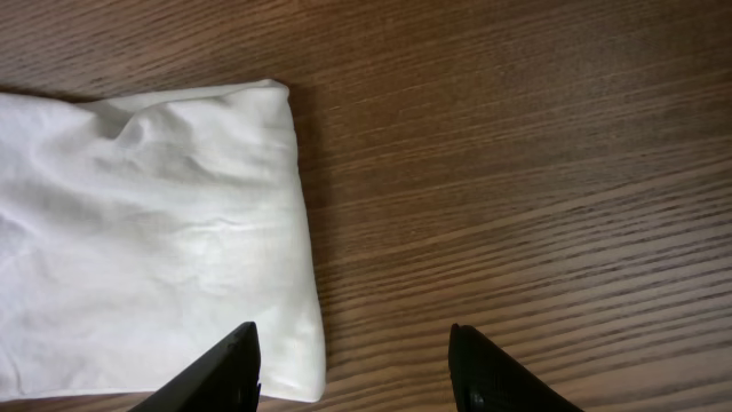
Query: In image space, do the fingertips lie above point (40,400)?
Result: yes
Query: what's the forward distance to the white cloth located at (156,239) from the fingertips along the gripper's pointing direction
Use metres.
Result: 0.103 m
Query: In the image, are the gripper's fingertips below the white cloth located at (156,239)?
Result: yes
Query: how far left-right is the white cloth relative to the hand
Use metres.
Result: left by 0.114 m
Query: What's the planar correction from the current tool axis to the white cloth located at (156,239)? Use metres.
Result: left by 0.114 m, down by 0.030 m
